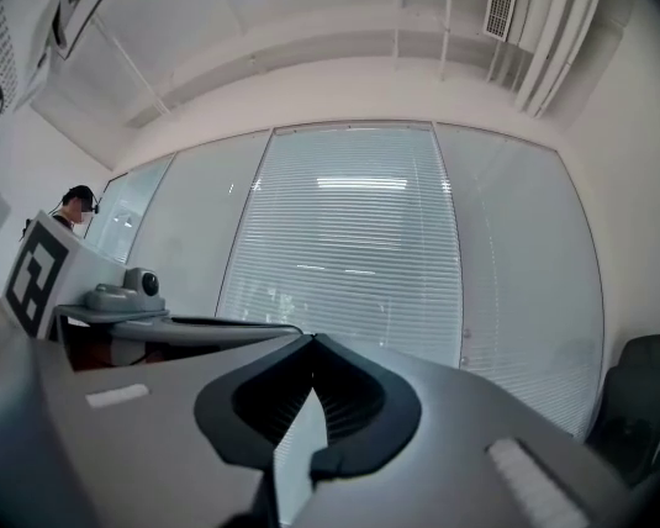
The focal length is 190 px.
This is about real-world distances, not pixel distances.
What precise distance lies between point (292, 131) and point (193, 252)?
1.096 meters

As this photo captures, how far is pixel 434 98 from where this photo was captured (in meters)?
1.057

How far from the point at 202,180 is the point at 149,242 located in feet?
2.190

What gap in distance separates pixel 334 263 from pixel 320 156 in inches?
27.33

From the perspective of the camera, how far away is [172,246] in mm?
1032

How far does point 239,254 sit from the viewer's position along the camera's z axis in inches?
36.68

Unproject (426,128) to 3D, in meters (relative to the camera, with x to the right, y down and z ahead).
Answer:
(0.665, -0.878, 0.991)

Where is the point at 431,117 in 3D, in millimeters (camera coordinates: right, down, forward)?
(742, -1002, 1005)

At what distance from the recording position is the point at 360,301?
795 mm

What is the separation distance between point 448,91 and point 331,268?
1.792 metres

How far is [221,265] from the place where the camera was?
0.929 m

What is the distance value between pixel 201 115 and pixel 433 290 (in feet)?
9.300

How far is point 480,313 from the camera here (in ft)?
2.306

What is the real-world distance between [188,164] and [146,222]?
0.649 m

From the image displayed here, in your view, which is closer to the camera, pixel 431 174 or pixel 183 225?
pixel 431 174

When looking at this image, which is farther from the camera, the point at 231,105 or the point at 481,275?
the point at 231,105

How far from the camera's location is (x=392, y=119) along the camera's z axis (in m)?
1.040

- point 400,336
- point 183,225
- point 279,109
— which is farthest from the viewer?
point 279,109

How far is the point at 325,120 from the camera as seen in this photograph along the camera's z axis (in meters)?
1.121

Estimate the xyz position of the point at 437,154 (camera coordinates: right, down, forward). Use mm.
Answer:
(658, -633, 930)

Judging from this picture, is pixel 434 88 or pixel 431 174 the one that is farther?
pixel 434 88

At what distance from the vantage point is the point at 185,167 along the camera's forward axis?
1.247 meters

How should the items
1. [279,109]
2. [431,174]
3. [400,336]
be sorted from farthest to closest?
[279,109], [431,174], [400,336]
